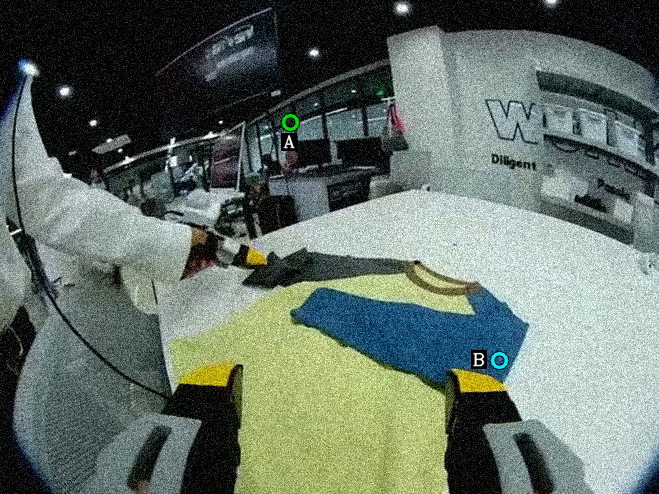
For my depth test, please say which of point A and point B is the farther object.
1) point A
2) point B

1

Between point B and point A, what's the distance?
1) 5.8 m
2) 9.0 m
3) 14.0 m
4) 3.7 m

1

